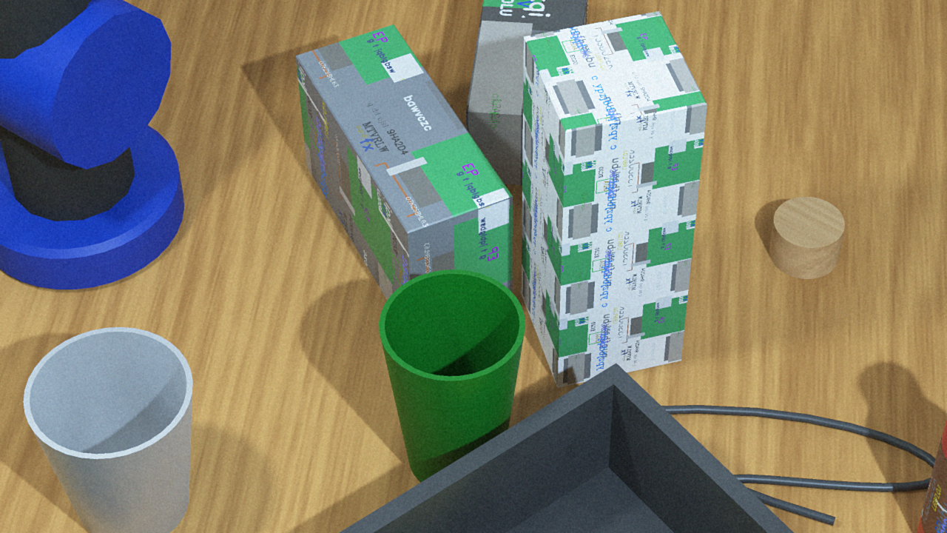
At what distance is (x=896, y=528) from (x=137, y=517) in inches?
15.82

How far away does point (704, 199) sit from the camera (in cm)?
124.2

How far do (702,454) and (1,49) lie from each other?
1.419ft

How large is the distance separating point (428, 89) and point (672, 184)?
0.634 ft

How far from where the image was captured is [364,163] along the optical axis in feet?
3.719

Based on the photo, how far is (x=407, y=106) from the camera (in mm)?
1164

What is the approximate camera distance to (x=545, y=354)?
1157mm

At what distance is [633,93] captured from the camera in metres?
1.011

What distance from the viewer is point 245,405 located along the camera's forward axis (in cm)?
113.8

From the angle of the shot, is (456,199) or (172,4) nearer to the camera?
(456,199)

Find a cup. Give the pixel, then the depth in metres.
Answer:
(451, 343), 1.086 metres

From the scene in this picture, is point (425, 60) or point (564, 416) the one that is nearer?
point (564, 416)

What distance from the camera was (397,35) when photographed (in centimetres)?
120.5

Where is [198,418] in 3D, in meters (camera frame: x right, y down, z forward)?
(-0.154, 0.085, 1.132)

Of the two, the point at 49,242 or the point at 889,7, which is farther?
the point at 889,7

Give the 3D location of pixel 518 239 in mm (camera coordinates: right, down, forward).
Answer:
(27, -16, 1221)

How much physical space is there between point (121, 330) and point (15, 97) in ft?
0.486

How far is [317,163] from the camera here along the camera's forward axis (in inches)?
48.69
